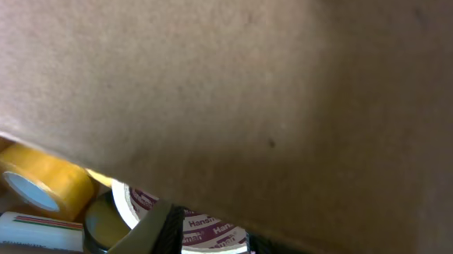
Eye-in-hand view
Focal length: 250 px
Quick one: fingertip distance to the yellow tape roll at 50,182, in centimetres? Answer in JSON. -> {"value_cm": 9.8}
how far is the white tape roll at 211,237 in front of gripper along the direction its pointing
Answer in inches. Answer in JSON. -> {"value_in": 1.0}
